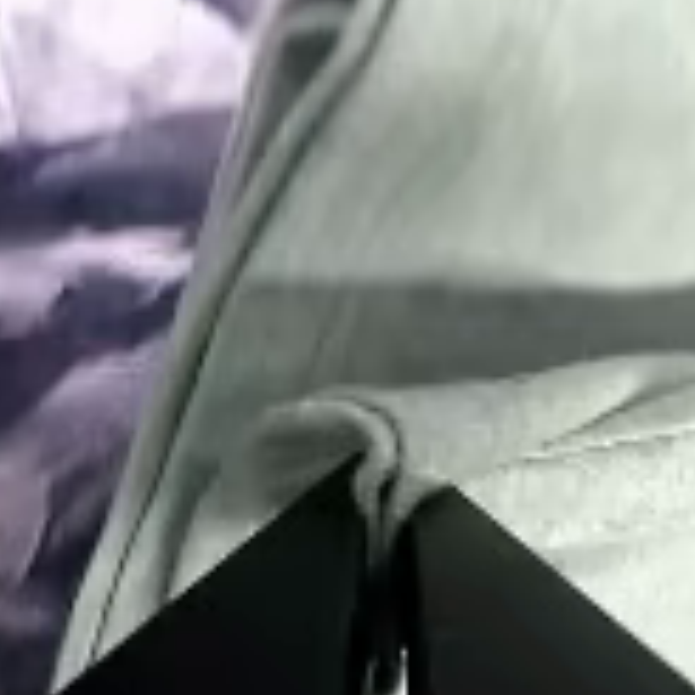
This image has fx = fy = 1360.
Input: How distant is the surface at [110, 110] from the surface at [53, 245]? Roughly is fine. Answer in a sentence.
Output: The segment joining the surface at [53, 245] and the surface at [110, 110] has a length of 21 millimetres.
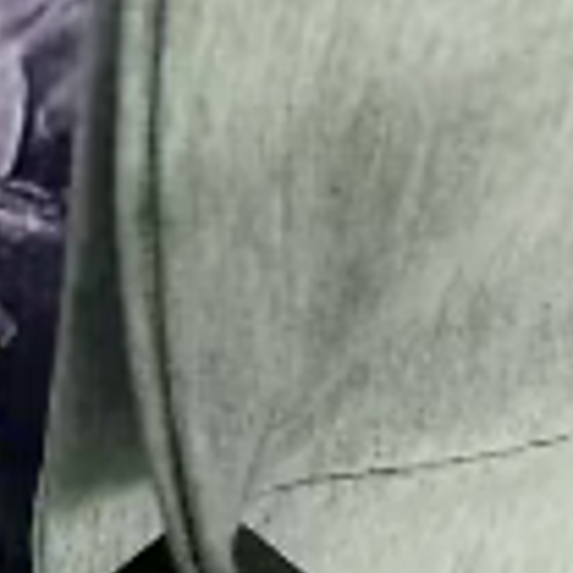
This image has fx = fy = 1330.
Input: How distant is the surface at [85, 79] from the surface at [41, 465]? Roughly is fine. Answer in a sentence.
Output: The segment joining the surface at [41, 465] and the surface at [85, 79] has a length of 66 millimetres.
